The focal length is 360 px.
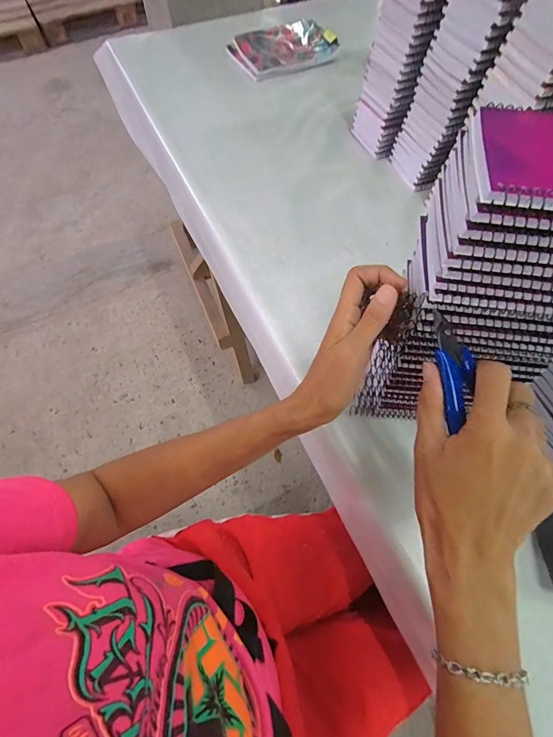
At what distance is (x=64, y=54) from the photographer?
193.0 cm

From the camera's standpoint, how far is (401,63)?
522 millimetres

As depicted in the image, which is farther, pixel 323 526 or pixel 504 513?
pixel 323 526

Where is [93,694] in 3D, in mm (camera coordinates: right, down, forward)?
(-96, 172, 190)

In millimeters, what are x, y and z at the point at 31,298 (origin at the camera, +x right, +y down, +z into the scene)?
(-947, -271, 1394)

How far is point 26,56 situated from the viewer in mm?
1845

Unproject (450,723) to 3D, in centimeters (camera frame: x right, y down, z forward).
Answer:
(9.7, 19.7, 20.0)

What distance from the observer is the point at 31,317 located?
4.452ft

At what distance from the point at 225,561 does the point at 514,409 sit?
15.48 inches

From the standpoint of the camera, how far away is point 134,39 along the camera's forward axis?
30.84 inches

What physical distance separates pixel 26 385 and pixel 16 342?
220 millimetres

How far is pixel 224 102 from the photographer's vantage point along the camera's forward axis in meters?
0.708

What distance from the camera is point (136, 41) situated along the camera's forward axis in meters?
0.774

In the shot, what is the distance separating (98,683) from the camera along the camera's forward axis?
0.643ft

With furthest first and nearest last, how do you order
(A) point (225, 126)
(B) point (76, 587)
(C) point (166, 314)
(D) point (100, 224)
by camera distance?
1. (D) point (100, 224)
2. (C) point (166, 314)
3. (A) point (225, 126)
4. (B) point (76, 587)

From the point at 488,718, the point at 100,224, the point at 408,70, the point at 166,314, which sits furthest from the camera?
the point at 100,224

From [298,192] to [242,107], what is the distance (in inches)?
9.91

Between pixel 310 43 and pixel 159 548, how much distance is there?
978 millimetres

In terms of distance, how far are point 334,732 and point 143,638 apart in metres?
0.356

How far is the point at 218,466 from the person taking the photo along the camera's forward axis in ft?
1.093

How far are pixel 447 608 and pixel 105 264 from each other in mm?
1565

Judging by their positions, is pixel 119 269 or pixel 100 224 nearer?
pixel 119 269

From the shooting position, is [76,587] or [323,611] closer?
[76,587]
